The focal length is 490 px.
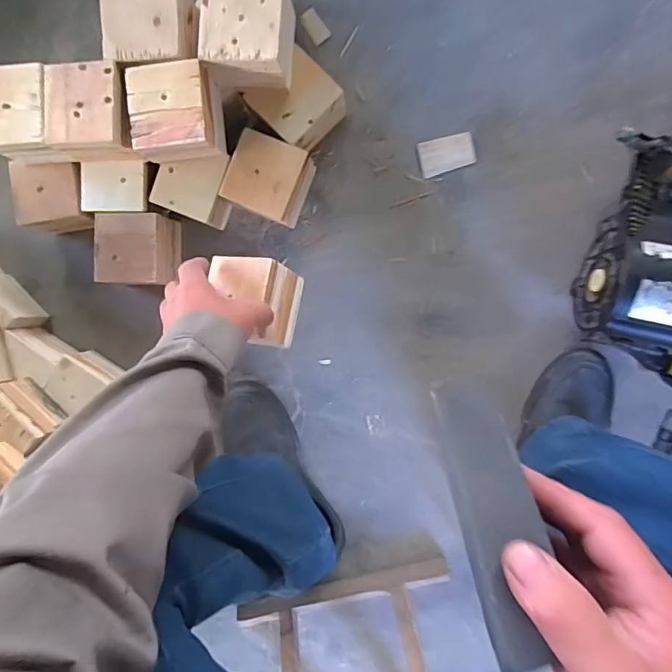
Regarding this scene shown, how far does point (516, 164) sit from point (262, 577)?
0.612m

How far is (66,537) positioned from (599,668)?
26.4 centimetres

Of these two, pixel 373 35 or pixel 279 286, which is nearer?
pixel 279 286

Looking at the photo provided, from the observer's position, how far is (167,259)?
67.9 centimetres

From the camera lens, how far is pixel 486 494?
0.260 meters

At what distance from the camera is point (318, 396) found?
2.298ft

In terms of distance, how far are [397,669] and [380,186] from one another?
2.225 feet

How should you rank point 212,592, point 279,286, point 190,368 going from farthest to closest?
point 279,286 > point 212,592 > point 190,368

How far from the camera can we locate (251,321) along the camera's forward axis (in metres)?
0.501

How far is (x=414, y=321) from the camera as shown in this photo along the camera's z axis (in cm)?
67.3

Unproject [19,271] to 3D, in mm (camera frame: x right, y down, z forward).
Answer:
(-513, -106, 776)

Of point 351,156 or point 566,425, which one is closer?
point 566,425

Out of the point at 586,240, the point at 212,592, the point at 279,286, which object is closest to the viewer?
the point at 212,592

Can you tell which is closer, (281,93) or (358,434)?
(281,93)

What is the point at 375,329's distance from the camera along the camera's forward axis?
68.2cm

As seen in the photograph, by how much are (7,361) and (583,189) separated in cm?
81.6

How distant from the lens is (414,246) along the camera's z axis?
672 mm

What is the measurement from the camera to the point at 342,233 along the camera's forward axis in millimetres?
685

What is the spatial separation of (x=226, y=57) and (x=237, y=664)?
0.820 m

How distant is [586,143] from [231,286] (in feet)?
1.653

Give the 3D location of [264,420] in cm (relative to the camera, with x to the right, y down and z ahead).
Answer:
(-9.8, 11.4, 66.3)

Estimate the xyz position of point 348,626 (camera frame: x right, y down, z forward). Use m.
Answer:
(0.017, 0.422, 0.723)

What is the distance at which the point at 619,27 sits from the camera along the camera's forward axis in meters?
0.652
